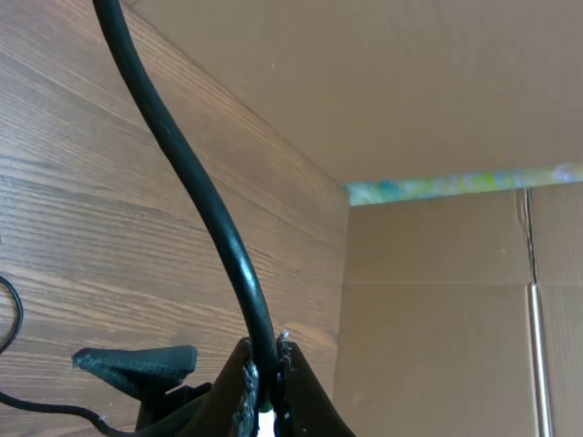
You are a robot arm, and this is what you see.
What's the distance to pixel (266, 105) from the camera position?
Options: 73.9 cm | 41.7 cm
73.9 cm
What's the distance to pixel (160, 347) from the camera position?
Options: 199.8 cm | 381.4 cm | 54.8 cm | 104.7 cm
54.8 cm
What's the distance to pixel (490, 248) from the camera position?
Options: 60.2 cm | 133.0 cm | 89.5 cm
89.5 cm
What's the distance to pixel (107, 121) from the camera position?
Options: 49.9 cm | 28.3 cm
49.9 cm
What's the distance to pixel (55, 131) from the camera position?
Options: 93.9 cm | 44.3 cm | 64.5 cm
44.3 cm
